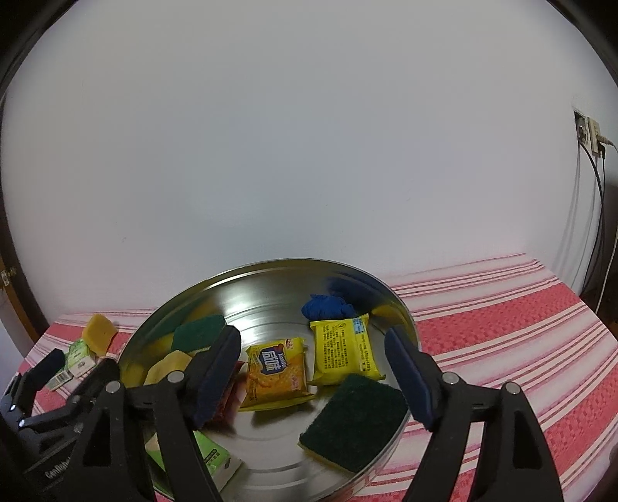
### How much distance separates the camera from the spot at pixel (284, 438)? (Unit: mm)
153 millimetres

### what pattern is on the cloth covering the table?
It has red and white stripes of varying widths.

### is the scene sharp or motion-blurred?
Mostly sharp, no obvious motion blur

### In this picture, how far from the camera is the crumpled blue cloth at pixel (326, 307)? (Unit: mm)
255 millimetres

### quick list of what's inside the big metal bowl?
A yellow packet, an orange-yellow packet, a crumpled blue item, sponge-like green and yellow pieces, a green and white box and something dark red.

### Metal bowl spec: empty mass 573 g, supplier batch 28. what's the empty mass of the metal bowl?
573 g

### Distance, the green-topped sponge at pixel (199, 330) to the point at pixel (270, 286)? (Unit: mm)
100 millimetres

